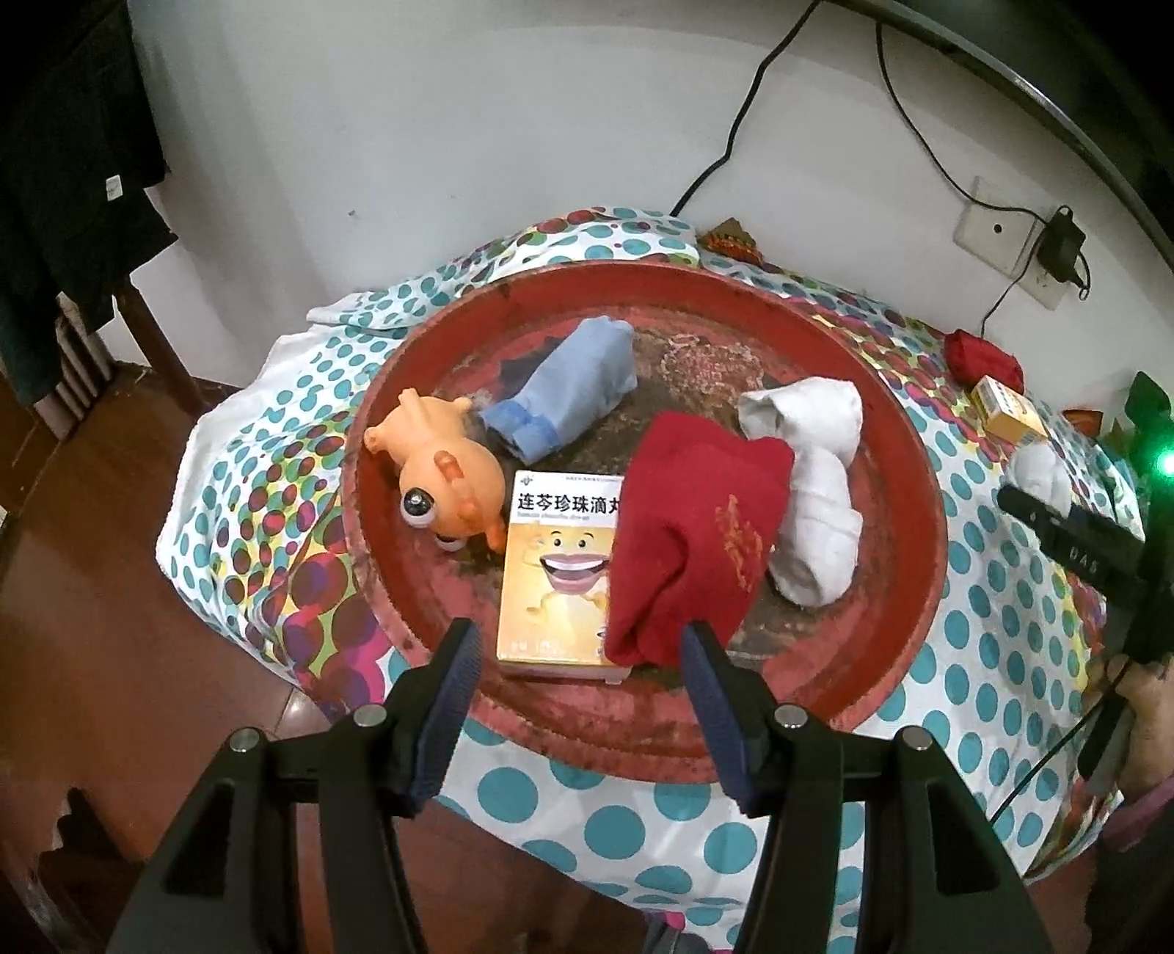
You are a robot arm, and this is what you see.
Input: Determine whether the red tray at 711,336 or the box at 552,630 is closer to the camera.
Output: That's the box.
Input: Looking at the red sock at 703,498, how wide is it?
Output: Close to 5.4 cm.
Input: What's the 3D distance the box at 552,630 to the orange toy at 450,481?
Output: Around 6.8 cm.
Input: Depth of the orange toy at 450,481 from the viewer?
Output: It's about 16.9 cm away.
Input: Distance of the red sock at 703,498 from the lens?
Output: Roughly 14.1 cm from the viewpoint.
